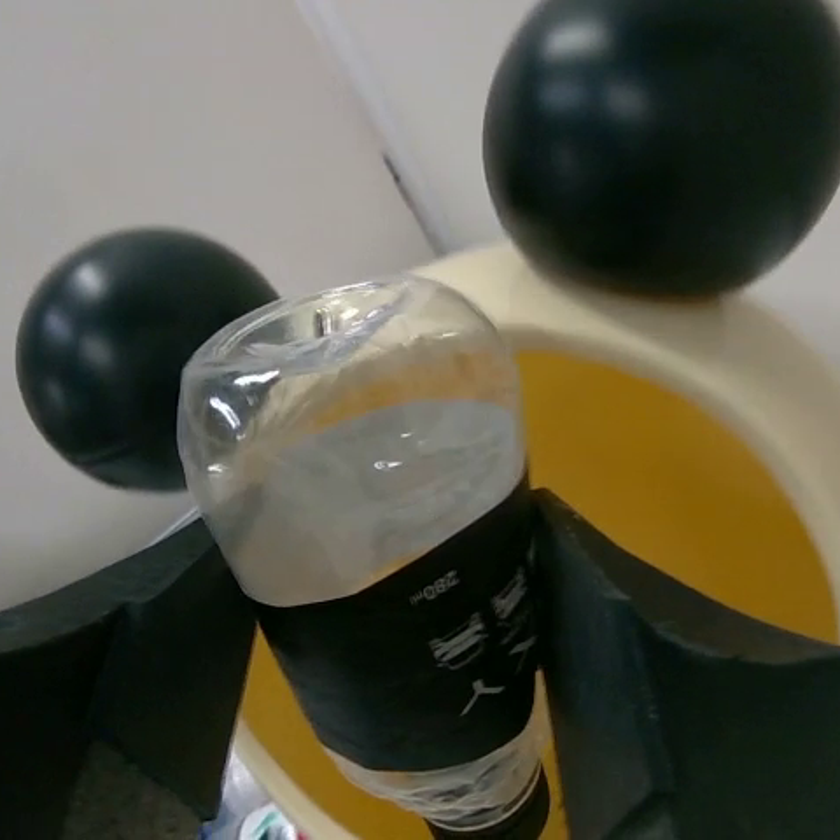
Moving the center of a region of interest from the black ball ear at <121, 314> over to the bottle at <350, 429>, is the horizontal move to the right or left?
right

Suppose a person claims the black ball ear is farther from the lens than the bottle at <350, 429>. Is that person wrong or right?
right

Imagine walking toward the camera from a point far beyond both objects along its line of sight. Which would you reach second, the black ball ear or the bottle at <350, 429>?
the bottle

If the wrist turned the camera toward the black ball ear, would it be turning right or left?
left

